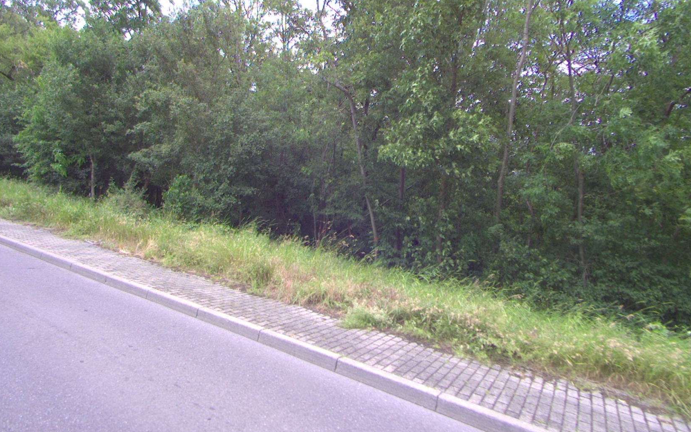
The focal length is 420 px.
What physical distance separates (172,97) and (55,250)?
792 centimetres

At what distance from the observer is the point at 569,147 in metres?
8.29

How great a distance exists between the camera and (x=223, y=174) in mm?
14710

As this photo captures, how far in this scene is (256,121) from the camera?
13703 mm

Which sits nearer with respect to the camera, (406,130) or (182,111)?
(406,130)

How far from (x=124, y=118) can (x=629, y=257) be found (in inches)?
685

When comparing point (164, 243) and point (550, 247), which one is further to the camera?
point (550, 247)

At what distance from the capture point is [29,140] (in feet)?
64.8

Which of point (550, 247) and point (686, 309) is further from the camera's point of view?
point (550, 247)

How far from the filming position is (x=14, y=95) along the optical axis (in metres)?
22.1

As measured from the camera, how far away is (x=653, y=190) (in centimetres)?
806

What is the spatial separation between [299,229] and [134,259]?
9285mm

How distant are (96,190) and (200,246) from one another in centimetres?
1486

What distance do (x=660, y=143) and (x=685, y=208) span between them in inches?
83.1

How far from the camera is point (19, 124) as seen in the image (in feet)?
61.5

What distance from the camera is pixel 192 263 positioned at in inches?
293

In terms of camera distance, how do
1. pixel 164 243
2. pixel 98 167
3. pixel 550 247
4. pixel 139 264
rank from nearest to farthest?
pixel 139 264 → pixel 164 243 → pixel 550 247 → pixel 98 167

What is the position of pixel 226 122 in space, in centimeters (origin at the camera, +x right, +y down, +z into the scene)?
(-391, -294, 1352)

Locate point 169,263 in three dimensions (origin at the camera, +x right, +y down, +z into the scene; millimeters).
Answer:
(-3104, 805, 7218)

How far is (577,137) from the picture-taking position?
8281mm

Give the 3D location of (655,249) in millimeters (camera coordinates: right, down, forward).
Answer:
(6296, 655, 8636)

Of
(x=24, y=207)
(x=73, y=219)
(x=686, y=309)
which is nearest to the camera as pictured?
(x=686, y=309)

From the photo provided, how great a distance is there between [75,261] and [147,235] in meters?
1.56
